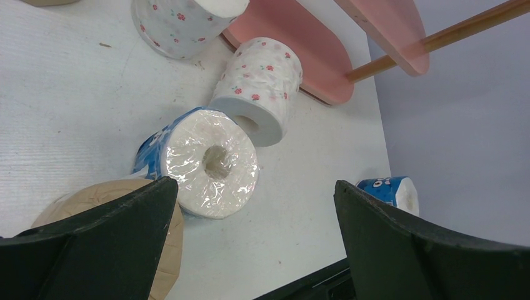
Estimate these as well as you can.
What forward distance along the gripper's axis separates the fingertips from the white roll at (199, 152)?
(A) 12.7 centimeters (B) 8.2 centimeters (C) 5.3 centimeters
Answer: B
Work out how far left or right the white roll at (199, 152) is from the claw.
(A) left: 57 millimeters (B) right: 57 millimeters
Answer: A
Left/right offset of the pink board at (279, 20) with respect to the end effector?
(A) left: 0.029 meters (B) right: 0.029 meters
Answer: B
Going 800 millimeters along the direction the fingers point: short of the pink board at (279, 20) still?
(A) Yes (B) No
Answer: B
